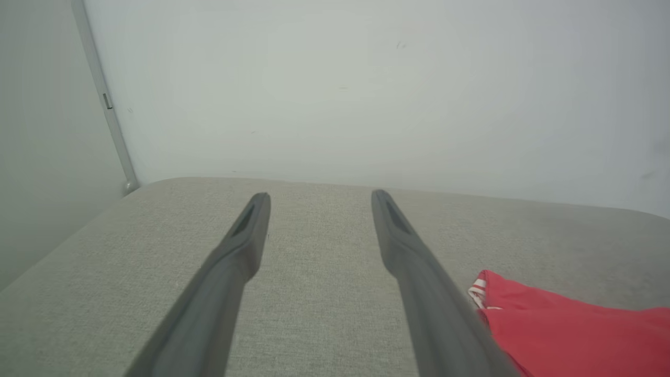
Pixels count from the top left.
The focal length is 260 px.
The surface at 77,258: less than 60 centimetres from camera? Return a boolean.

True

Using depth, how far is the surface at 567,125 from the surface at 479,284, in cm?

Around 55.9 centimetres.

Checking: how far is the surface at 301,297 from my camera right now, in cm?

Around 26.1 centimetres.

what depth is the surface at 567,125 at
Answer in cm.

Around 59.4 centimetres.

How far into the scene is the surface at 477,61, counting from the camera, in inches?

Around 21.1 inches.

